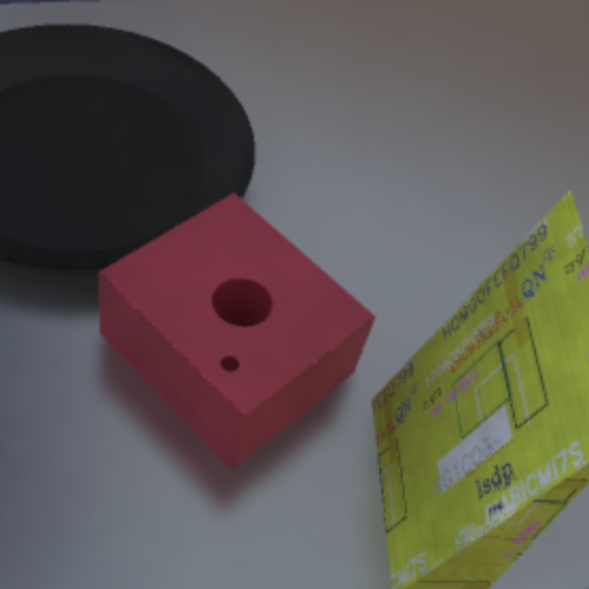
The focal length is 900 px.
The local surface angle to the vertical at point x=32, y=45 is 57 degrees.
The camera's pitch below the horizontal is 51 degrees.
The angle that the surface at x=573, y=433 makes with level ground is 75 degrees.
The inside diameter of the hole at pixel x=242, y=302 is 3.5 cm.
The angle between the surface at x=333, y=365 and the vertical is 0 degrees.
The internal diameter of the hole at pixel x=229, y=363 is 1.0 cm.
